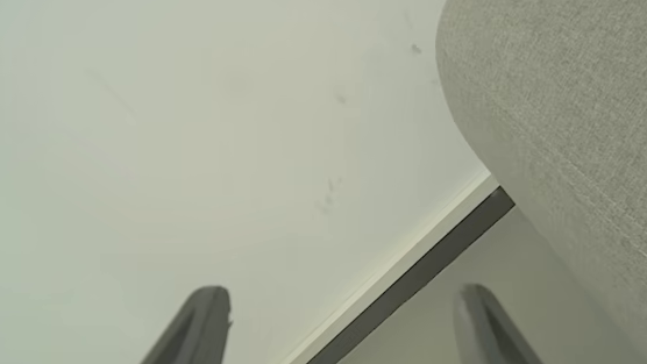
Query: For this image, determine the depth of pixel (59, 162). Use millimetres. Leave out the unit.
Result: 658
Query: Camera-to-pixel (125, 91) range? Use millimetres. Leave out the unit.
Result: 630
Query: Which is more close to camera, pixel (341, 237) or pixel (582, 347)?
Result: pixel (582, 347)
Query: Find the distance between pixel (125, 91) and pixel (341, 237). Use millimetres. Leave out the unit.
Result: 306
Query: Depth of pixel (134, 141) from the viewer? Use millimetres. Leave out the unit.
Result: 657
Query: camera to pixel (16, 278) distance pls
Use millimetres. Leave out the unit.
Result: 723
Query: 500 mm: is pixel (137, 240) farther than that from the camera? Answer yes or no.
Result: Yes.
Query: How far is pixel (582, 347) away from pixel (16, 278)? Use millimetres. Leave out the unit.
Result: 683
